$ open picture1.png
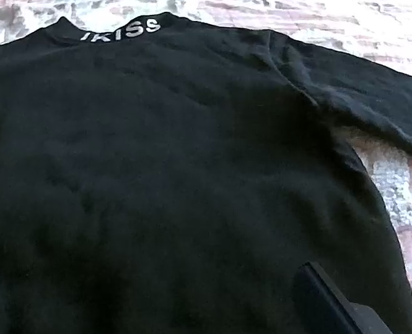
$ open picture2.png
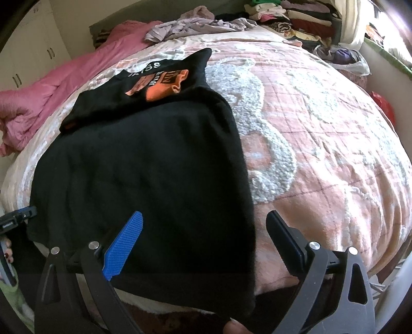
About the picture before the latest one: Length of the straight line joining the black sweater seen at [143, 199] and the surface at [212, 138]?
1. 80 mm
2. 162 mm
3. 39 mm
1.
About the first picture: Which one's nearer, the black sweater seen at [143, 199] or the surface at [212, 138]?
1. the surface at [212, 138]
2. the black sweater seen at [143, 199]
2.
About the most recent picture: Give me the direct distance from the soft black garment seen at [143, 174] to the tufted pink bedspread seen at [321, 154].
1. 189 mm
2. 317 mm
1.
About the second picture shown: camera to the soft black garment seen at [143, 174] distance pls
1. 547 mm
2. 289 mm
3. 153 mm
3.
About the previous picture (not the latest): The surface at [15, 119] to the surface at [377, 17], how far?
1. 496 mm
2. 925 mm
1.
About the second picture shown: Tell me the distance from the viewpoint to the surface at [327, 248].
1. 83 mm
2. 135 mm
1.
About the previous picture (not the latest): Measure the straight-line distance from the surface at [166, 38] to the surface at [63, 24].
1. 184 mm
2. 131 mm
2.
